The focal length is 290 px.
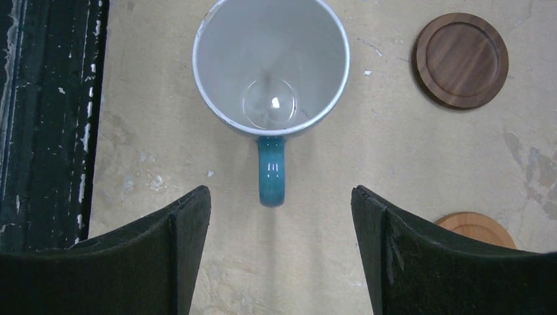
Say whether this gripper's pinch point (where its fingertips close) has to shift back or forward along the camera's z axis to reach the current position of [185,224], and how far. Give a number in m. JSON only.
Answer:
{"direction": "back", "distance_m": 0.039}

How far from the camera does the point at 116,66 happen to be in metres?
0.24

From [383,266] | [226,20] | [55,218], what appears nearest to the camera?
[383,266]

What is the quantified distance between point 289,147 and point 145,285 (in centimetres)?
18.1

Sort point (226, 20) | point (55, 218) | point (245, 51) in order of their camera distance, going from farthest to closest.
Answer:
point (55, 218) → point (245, 51) → point (226, 20)

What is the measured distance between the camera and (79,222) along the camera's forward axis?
231mm

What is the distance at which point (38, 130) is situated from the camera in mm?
232

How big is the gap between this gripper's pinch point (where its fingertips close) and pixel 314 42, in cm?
9.4

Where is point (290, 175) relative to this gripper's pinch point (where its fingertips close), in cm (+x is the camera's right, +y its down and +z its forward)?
(0.7, -0.4, 9.7)

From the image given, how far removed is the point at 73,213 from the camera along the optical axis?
9.08 inches

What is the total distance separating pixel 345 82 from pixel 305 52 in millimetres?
55

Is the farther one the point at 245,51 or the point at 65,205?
the point at 65,205

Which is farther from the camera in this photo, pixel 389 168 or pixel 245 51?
pixel 389 168

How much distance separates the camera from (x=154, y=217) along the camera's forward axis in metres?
0.10

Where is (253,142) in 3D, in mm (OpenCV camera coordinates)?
(-26, -17, 246)

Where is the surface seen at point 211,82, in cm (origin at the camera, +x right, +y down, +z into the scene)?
(-4.1, -4.6, 16.3)

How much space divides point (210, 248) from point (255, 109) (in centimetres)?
12.4

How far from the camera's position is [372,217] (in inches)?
4.56

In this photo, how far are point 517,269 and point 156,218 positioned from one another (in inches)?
3.88

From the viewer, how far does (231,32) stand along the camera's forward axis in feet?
0.55

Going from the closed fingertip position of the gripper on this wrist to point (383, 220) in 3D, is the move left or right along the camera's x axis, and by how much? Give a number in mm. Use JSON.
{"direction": "right", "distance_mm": 38}

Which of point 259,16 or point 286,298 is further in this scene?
point 286,298

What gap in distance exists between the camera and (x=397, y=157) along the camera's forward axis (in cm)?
25.3

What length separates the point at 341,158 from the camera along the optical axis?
0.820ft

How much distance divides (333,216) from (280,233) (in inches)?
1.87

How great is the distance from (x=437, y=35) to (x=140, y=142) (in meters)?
0.28

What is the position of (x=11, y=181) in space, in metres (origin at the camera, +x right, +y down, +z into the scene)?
(-0.219, 0.015, 0.227)
